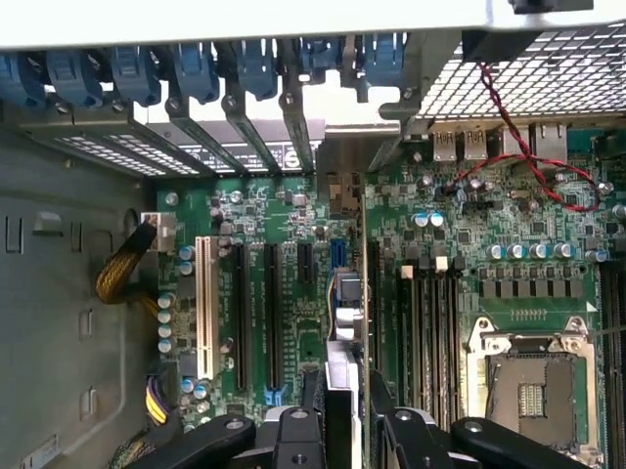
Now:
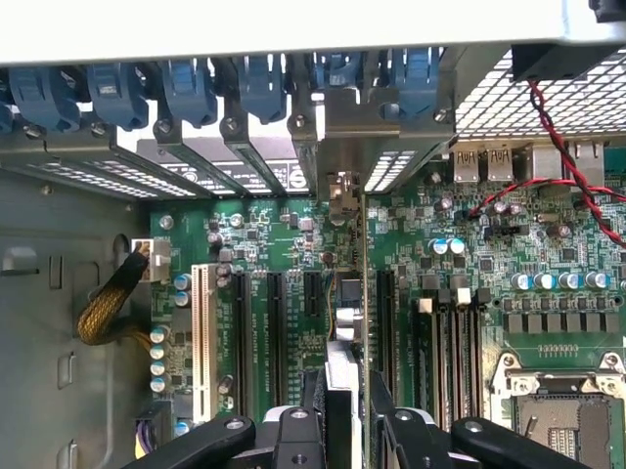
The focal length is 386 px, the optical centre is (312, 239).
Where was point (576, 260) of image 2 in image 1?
[545, 232]
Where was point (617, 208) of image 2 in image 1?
[583, 185]
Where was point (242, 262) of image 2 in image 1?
[241, 235]
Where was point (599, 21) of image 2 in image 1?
[515, 12]
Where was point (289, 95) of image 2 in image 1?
[279, 76]
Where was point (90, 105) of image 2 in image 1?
[111, 84]
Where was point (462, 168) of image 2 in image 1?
[441, 148]
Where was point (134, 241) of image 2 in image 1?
[143, 214]
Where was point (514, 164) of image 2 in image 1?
[488, 144]
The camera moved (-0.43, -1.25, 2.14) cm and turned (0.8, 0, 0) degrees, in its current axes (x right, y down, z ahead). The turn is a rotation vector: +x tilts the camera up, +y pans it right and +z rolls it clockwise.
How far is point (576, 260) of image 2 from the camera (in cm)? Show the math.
Same point in image 1: (545, 232)
Lens distortion: small
Without the rotation = (545, 232) rotated by (-0.8, 0, 0) degrees = (545, 237)
Shift in x = 545 - 576 = -31 px
Pixels from centre = 545 - 312 = 233 px
Depth = (focal length * move right - pixels from centre * move ahead) / shift = (386 * (-0.43) - 233 * 2.14) / (-31) = (-165.98 - 498.62) / (-31) = -664.6 / (-31) = 21.4 cm
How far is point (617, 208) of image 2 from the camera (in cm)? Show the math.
Same point in image 1: (583, 185)
Lens distortion: small
Without the rotation = (583, 185) rotated by (-0.8, 0, 0) degrees = (582, 190)
Shift in x = 582 - 617 = -35 px
Pixels from centre = 582 - 312 = 270 px
Depth = (focal length * move right - pixels from centre * move ahead) / shift = (386 * (-0.43) - 270 * 2.14) / (-35) = (-165.98 - 577.8) / (-35) = -743.78 / (-35) = 21.3 cm
